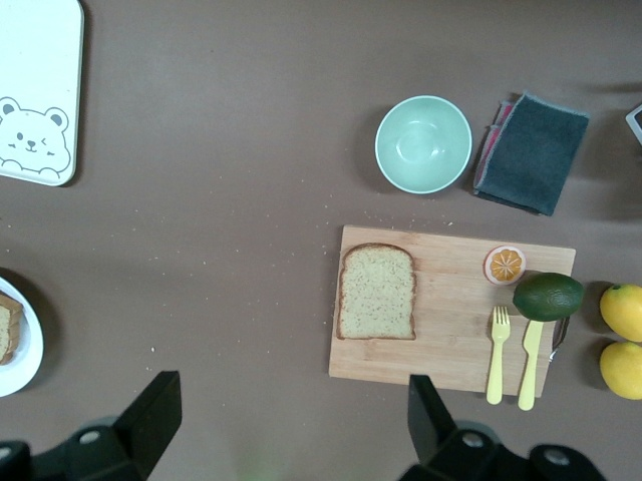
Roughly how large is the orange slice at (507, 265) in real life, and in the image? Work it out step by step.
Actual size ≈ 5.7 cm
Opposite edges: (485, 265), (525, 265)
Apparent size = 525 − 485 = 40 px
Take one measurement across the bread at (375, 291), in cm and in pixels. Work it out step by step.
Actual size ≈ 10.7 cm
Opposite edges: (339, 291), (414, 291)
Apparent size = 414 − 339 = 75 px
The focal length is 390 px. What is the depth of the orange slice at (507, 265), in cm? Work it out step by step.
Distance = focal length × actual size / apparent size = 390 × 5.7 / 40 = 55.6 cm
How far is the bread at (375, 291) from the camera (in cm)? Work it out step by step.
Distance = focal length × actual size / apparent size = 390 × 10.7 / 75 = 55.6 cm
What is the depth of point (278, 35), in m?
0.512
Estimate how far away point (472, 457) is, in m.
0.097
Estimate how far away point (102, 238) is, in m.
0.586
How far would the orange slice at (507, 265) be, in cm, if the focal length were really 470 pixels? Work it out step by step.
Distance = focal length × actual size / apparent size = 470 × 5.7 / 40 = 67.0 cm
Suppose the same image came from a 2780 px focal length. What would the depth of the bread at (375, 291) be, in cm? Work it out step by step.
Distance = focal length × actual size / apparent size = 2780 × 10.7 / 75 = 396.6 cm
